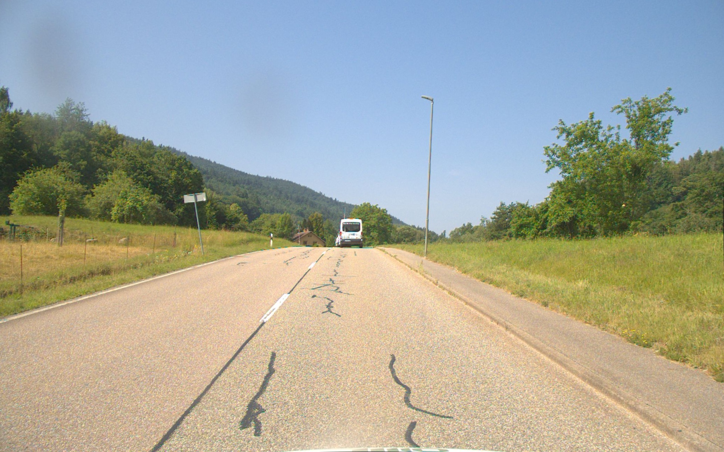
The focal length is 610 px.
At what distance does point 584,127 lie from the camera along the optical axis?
27.4m

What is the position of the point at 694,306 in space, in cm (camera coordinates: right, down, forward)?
(465, 114, 867)

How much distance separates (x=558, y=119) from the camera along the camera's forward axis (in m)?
27.7

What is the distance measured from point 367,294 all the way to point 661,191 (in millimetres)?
19049

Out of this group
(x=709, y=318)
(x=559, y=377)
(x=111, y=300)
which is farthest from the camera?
(x=111, y=300)

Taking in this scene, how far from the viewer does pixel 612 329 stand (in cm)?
909

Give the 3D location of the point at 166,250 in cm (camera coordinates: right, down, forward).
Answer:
(-921, 121, 2779)

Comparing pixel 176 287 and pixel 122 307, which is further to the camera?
pixel 176 287

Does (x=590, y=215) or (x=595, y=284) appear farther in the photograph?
(x=590, y=215)

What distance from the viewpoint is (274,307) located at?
36.7ft

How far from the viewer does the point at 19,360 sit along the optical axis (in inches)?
262

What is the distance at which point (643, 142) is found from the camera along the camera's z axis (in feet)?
86.5

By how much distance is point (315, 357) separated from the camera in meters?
7.08

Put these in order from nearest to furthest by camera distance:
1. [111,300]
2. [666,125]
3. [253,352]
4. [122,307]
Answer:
[253,352] → [122,307] → [111,300] → [666,125]

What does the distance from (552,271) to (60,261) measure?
47.4 ft

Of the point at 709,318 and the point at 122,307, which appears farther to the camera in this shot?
the point at 122,307

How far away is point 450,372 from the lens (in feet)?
21.1

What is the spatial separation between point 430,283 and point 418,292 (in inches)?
105

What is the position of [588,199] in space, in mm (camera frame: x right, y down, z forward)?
(10186, -1034, 28128)

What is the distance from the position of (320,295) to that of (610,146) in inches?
787

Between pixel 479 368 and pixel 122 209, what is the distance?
55218 millimetres

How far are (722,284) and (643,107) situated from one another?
66.1ft

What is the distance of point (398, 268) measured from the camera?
22.6 m
